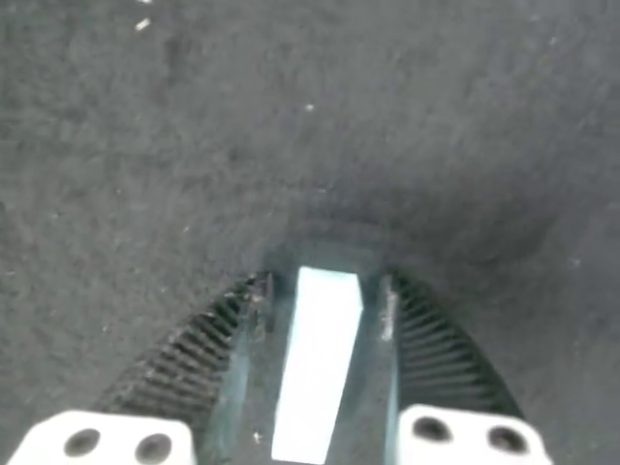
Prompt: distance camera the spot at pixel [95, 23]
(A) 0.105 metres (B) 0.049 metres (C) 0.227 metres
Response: (A) 0.105 metres

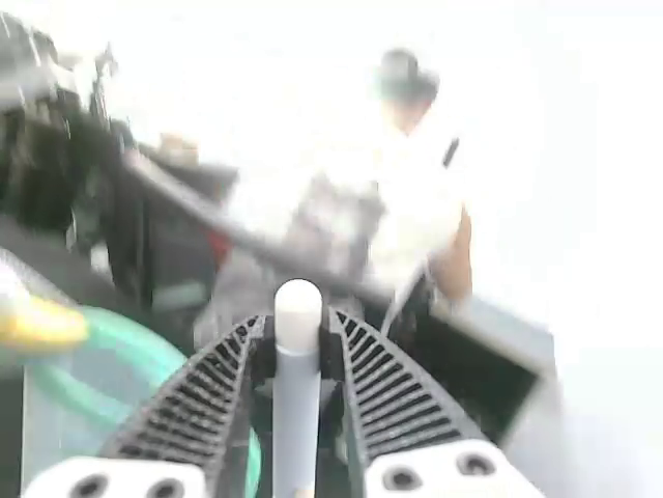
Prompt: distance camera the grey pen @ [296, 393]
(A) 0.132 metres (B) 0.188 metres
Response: (A) 0.132 metres

